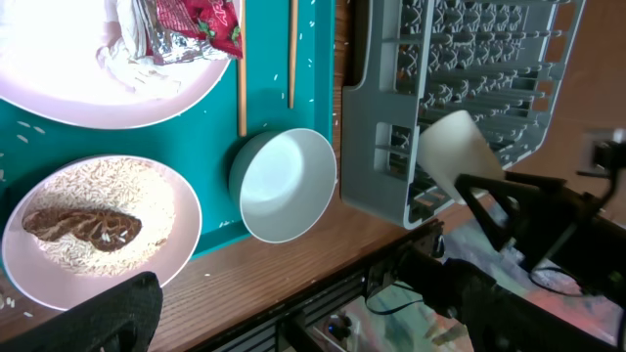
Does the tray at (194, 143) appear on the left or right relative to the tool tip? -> left
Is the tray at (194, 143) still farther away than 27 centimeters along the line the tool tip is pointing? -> no
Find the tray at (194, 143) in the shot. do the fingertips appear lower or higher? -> lower
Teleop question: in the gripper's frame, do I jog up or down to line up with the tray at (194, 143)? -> down
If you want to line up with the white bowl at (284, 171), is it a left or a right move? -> left
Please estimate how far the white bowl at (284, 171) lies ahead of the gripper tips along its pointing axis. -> around 25.3 centimeters
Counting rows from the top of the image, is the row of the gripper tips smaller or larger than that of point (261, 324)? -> smaller
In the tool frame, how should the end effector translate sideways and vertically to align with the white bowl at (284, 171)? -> left by 3.4 centimeters; down by 8.0 centimeters
